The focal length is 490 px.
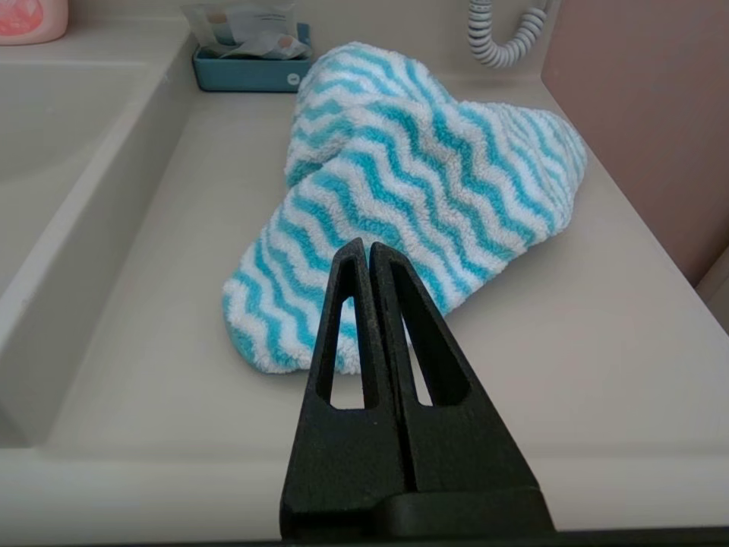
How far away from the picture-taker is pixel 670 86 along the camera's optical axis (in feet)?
1.757

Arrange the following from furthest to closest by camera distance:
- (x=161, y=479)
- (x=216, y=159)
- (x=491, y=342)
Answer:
(x=216, y=159), (x=491, y=342), (x=161, y=479)

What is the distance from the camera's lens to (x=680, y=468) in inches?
9.16

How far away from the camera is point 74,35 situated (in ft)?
1.421

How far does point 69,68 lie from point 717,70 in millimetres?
622

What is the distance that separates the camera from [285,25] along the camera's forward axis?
0.464 meters

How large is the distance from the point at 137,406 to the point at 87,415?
2.4 cm

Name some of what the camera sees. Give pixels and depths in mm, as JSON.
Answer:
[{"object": "counter", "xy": [609, 365], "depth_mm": 275}, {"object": "towel", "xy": [427, 175], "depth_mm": 253}]

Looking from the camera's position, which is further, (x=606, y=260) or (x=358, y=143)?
(x=606, y=260)

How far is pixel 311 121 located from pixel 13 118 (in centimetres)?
31.0

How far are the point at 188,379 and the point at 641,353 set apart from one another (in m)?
0.250

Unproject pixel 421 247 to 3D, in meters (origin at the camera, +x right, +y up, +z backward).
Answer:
(0.030, 0.014, -0.260)

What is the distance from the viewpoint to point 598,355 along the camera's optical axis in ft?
0.916

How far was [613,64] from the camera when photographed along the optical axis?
518mm

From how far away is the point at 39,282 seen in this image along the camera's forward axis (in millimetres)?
234

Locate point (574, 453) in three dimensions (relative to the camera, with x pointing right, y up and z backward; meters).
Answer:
(0.099, -0.085, -0.238)

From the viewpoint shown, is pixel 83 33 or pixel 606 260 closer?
pixel 606 260

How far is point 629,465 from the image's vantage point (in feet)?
0.766
